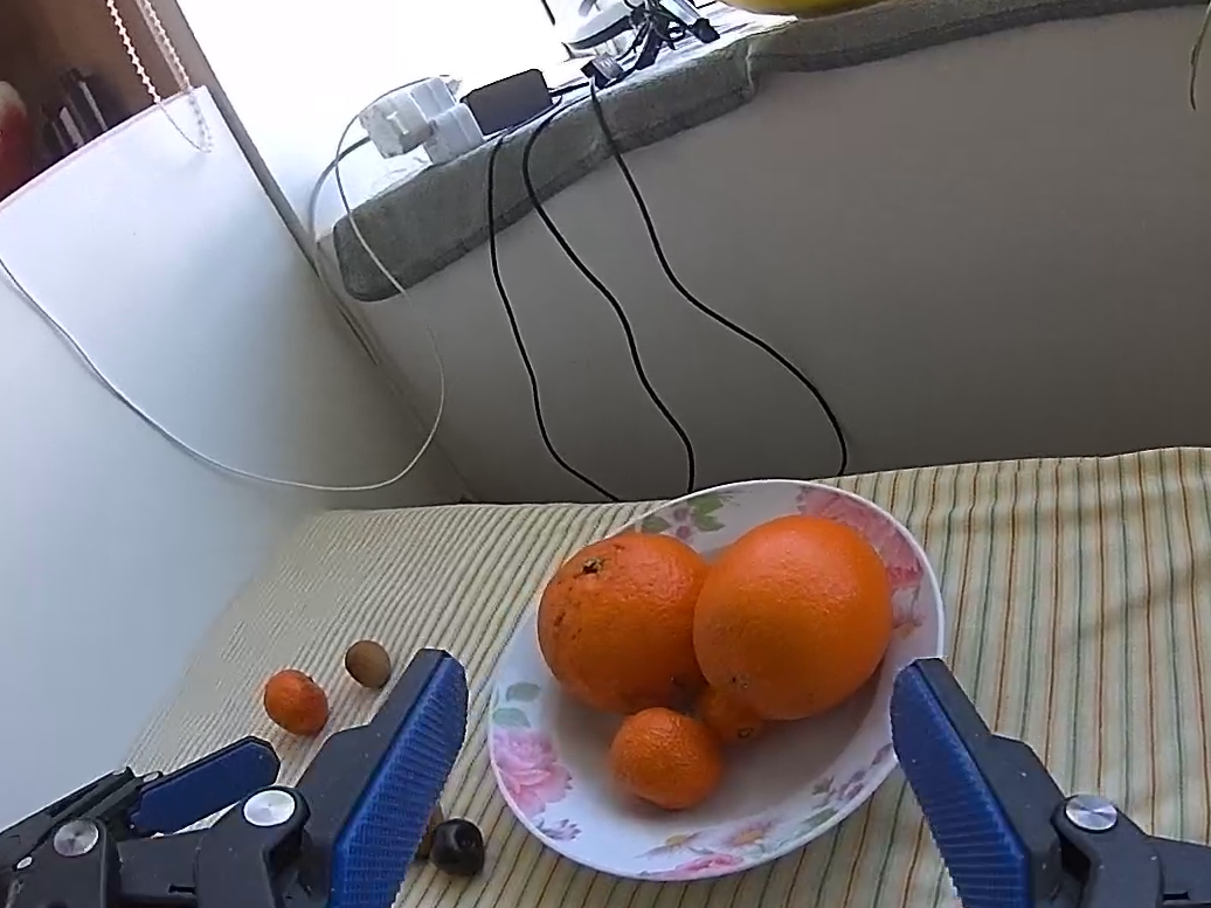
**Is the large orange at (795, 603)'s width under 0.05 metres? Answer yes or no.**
no

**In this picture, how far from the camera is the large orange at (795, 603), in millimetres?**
That's 207 millimetres.

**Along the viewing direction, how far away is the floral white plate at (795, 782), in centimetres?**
Maybe 21.7 centimetres.

